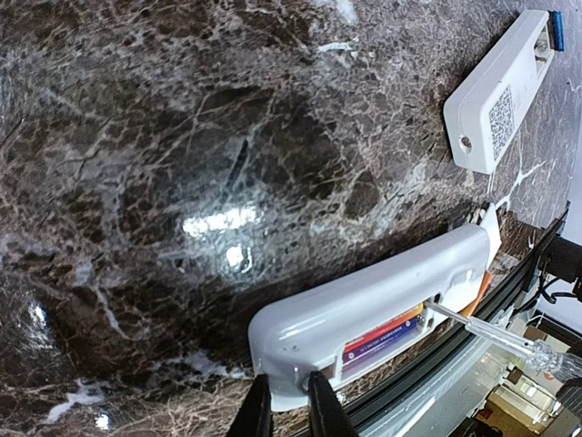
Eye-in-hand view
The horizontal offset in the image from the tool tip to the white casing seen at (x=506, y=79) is 3.7in right.
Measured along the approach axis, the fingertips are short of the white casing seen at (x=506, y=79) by 2.2in.
